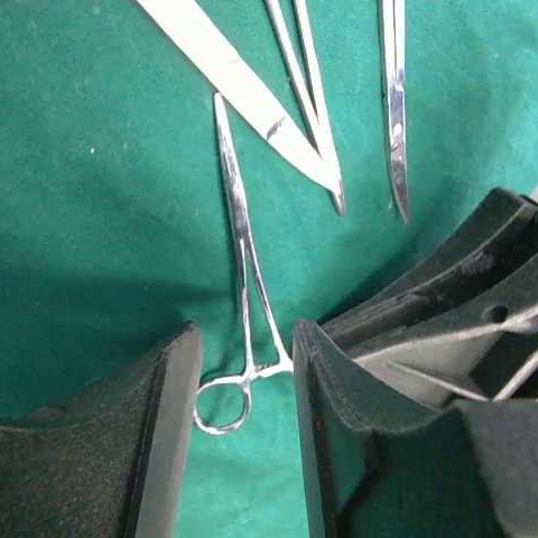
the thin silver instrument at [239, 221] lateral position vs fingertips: 2 millimetres left.
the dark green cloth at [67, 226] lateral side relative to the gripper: Left.
